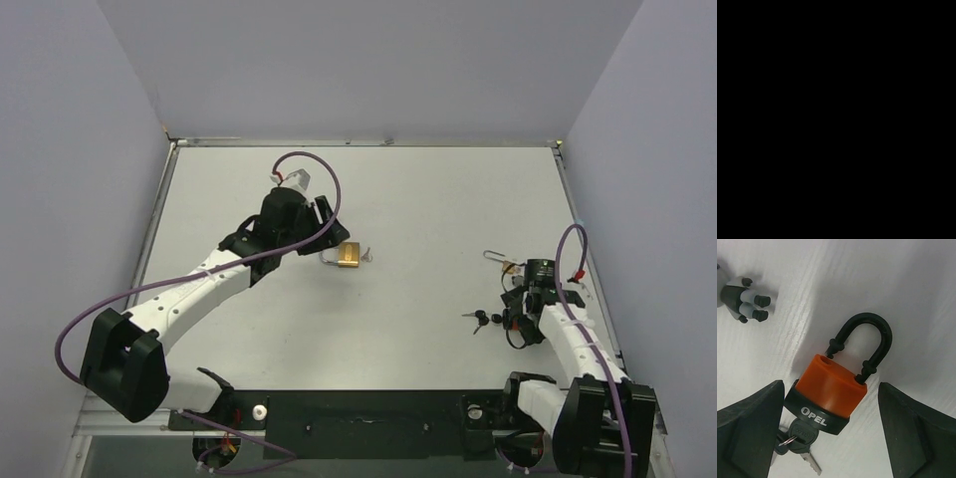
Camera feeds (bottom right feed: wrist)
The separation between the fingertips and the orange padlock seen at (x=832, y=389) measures 0.012 m.
